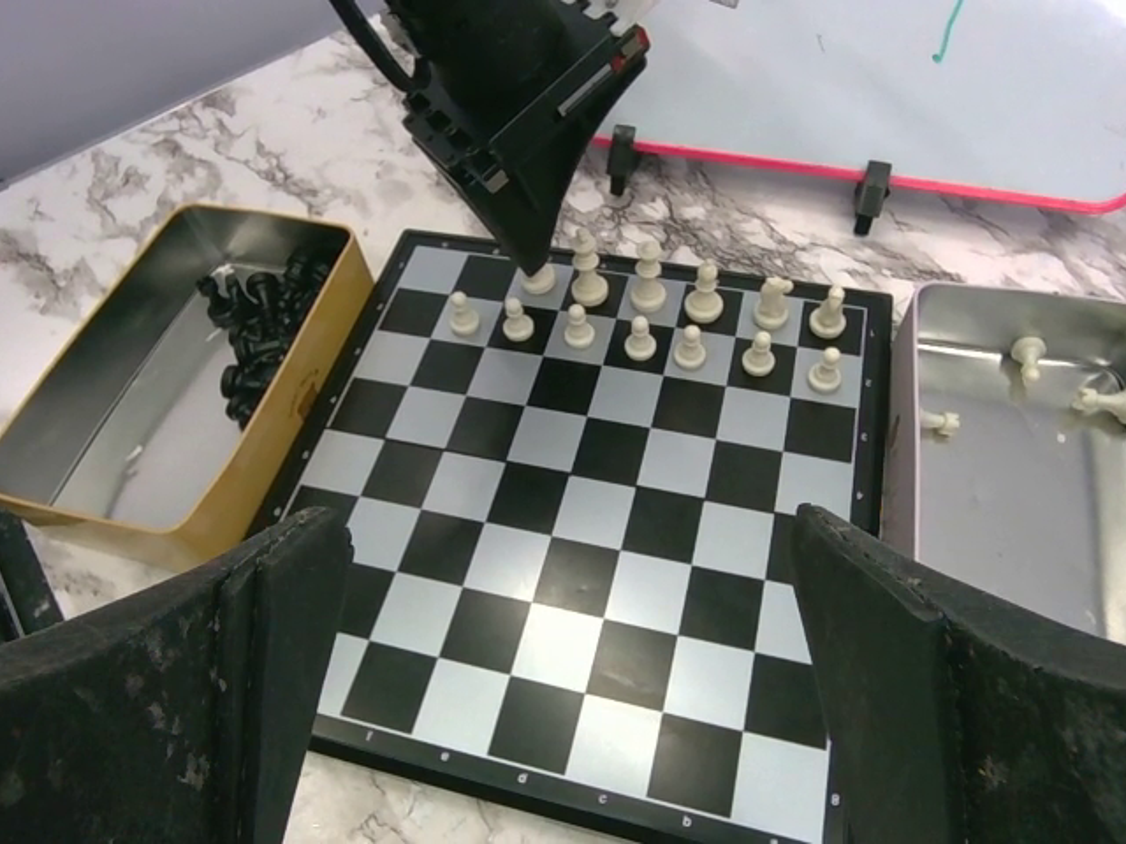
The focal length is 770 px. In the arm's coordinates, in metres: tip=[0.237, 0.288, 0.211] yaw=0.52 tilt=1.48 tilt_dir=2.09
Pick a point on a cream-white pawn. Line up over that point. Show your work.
Cream-white pawn: at (688, 356)
Where the gripper would land: (603, 739)
Gap right in the picture ≈ 0.045 m
Gap up in the picture ≈ 0.179 m
Picture right, in the arm's axes = (cos(yaw), sin(yaw)) = (cos(0.52), sin(0.52)) = (0.868, 0.497)
Picture up, in the arm's axes = (-sin(yaw), cos(yaw)) = (-0.497, 0.868)
Move = gap right × picture right + gap up × picture up = 0.045 × (0.868, 0.497) + 0.179 × (-0.497, 0.868) = (-0.050, 0.178) m
New position = tip + move = (0.237, 0.288) + (-0.050, 0.178) = (0.187, 0.466) m
Length of the move = √((-0.050)² + 0.178²) = 0.185 m
Already lined up (within 0.02 m)? 0.185 ≥ 0.02, so no
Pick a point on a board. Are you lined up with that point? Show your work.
Board: at (569, 487)
Where the gripper would land: (603, 739)
Gap right in the picture ≈ -0.015 m
Gap up in the picture ≈ 0.111 m
Picture right, in the arm's axes = (cos(yaw), sin(yaw)) = (cos(0.52), sin(0.52)) = (0.868, 0.497)
Picture up, in the arm's axes = (-sin(yaw), cos(yaw)) = (-0.497, 0.868)
Move = gap right × picture right + gap up × picture up = -0.015 × (0.868, 0.497) + 0.111 × (-0.497, 0.868) = (-0.068, 0.089) m
New position = tip + move = (0.237, 0.288) + (-0.068, 0.089) = (0.169, 0.377) m
Length of the move = √((-0.068)² + 0.089²) = 0.112 m
Lined up (within 0.02 m)? 0.112 ≥ 0.02, so no
